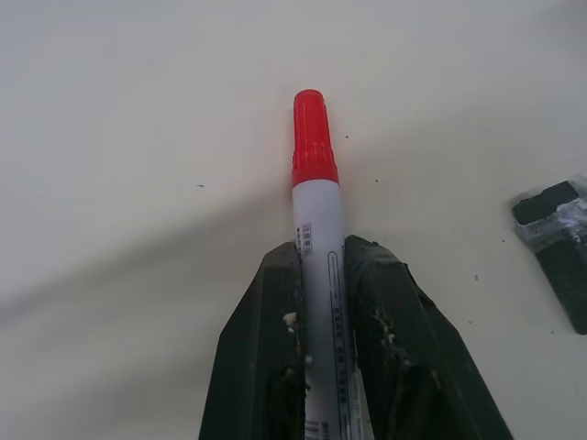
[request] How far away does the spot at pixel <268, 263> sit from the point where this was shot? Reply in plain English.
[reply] Roughly 0.083 m from the viewpoint.
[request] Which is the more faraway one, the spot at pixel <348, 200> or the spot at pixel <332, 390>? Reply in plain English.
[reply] The spot at pixel <348, 200> is the more distant one.
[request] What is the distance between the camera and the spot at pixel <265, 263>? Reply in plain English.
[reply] The depth is 0.083 m.
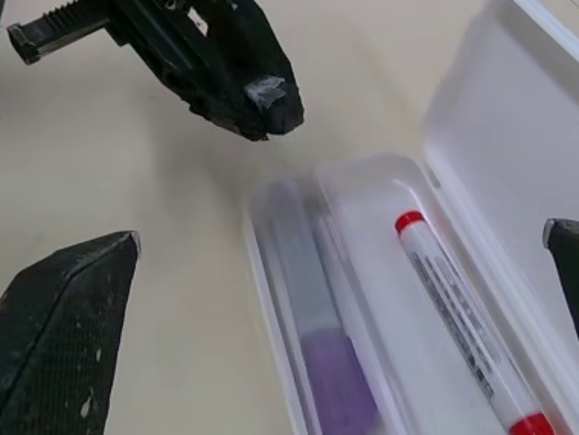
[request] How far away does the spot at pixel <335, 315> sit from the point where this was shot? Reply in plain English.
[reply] Roughly 0.246 m from the viewpoint.
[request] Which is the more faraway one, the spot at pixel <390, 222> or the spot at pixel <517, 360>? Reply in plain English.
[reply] The spot at pixel <390, 222> is the more distant one.
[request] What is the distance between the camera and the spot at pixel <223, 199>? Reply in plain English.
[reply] The depth is 0.299 m.
